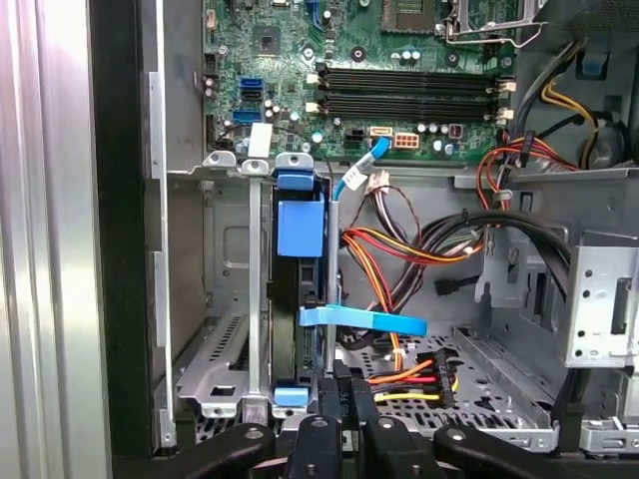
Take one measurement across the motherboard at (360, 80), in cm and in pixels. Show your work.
Real size: about 23.6 cm
Edges: (203, 78), (510, 82)
Size in the image = sqrt((510 - 203)^2 + (82 - 78)^2) = 307 px
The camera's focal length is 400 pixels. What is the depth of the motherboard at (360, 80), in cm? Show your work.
Distance = focal length * real size / size in the image = 400 * 23.6 / 307 = 30.7 cm
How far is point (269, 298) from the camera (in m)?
0.194
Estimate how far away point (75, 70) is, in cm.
32.3
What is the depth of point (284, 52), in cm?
30.8
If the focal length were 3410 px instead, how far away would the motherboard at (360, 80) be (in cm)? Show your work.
Distance = focal length * real size / size in the image = 3410 * 23.6 / 307 = 262.1 cm
